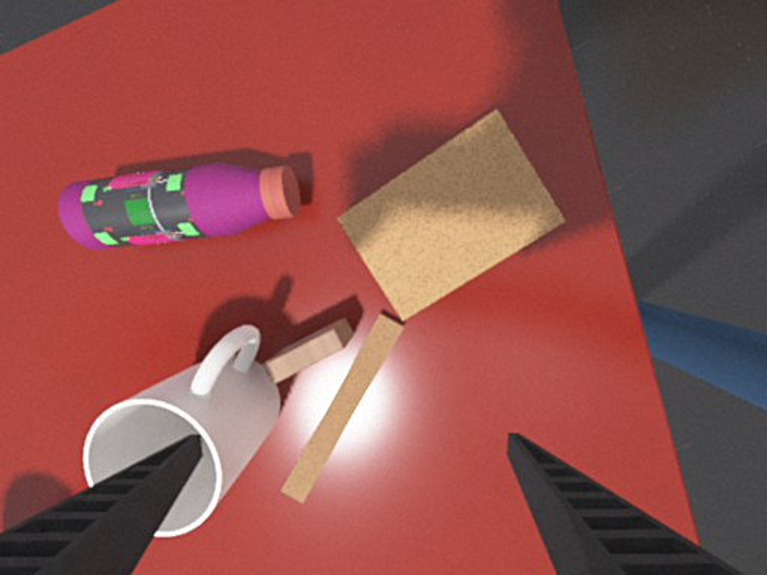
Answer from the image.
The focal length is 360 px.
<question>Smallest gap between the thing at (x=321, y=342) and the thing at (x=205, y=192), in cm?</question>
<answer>7.0 cm</answer>
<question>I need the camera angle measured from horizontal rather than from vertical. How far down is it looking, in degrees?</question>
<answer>81°</answer>
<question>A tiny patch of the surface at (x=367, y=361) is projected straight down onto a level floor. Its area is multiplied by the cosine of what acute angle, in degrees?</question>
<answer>0°</answer>
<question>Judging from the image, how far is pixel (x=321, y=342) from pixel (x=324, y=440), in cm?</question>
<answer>8.4 cm</answer>
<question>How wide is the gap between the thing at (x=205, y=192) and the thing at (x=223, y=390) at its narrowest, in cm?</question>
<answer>5.7 cm</answer>
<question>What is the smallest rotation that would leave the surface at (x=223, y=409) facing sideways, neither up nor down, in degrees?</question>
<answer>1°</answer>
